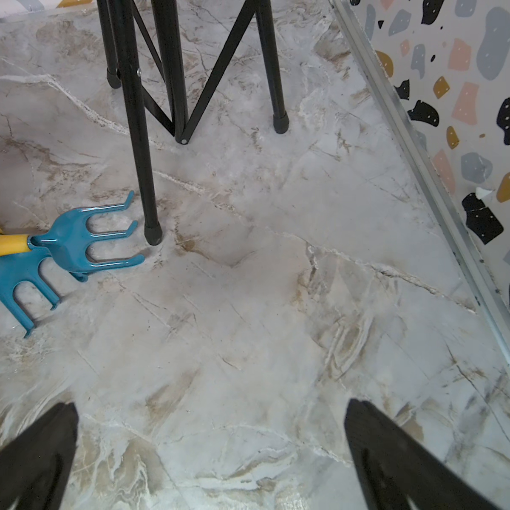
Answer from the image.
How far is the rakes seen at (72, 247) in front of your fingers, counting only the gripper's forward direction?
about 203mm

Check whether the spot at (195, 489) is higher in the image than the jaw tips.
no

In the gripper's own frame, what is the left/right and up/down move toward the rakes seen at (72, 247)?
149mm to the left / 39mm down

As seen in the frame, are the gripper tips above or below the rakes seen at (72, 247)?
below

